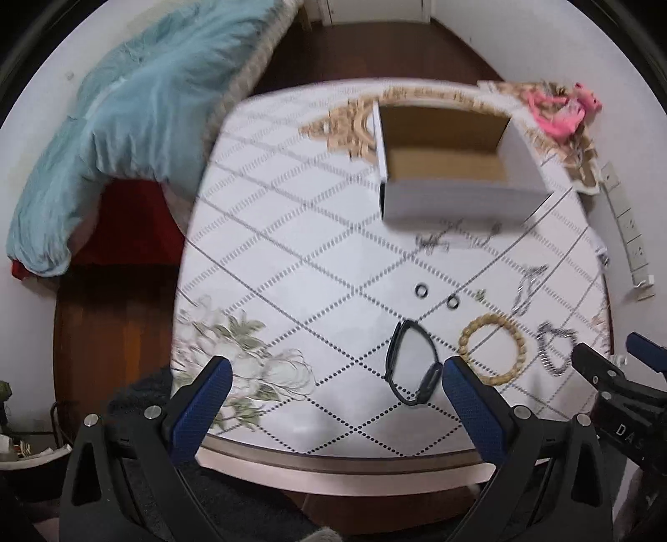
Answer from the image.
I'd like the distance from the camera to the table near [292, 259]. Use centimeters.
24.1 cm
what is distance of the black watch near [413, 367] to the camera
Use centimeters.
20.3 cm
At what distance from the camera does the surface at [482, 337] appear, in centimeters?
20.1 cm
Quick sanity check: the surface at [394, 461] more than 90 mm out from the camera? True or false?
True
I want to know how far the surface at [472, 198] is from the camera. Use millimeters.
200 mm
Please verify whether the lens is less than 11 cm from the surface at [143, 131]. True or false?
False
